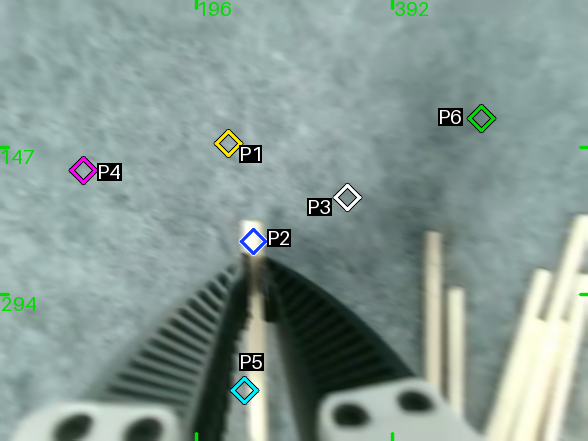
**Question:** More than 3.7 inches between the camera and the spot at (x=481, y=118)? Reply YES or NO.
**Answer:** YES.

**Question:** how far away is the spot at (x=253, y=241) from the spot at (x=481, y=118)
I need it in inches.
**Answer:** 3.4

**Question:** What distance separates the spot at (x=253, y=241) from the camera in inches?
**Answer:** 5.2

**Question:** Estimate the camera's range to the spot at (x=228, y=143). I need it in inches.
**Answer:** 5.1

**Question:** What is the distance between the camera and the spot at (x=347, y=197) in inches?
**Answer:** 5.4

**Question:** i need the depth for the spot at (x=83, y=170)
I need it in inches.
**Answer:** 5.0

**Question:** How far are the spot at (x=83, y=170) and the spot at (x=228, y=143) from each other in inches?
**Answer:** 1.7

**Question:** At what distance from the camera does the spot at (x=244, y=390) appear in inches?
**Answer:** 5.7

